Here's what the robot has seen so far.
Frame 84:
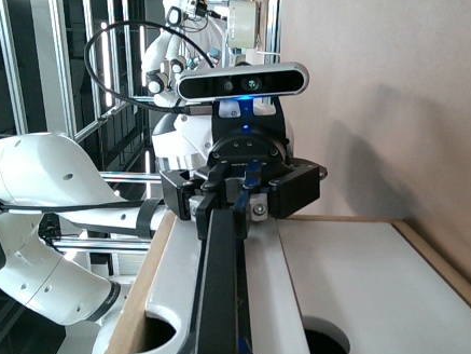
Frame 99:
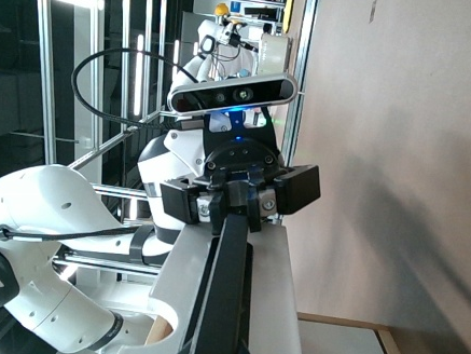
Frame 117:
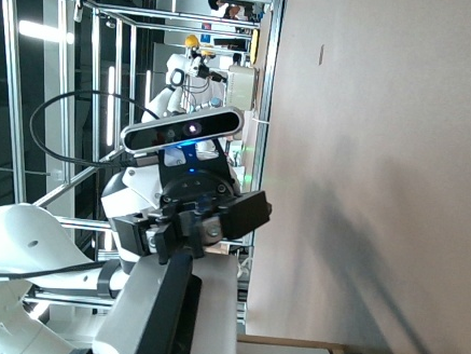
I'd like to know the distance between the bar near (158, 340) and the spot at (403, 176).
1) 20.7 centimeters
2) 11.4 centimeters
1)
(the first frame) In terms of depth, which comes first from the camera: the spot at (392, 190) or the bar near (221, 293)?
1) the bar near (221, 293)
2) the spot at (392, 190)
1)
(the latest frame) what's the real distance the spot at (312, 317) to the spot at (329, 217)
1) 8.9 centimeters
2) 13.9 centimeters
2)
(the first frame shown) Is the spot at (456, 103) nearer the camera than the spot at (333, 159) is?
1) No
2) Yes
2)
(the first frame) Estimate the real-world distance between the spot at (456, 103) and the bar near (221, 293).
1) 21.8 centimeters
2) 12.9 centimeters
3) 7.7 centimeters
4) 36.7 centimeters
1)
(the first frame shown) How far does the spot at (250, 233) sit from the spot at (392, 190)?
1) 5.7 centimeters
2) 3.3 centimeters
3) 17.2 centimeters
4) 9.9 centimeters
3)
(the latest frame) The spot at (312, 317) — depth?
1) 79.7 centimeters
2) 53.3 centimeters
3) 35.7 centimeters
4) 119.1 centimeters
2)
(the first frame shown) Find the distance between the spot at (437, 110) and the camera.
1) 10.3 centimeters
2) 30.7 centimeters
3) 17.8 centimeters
2)
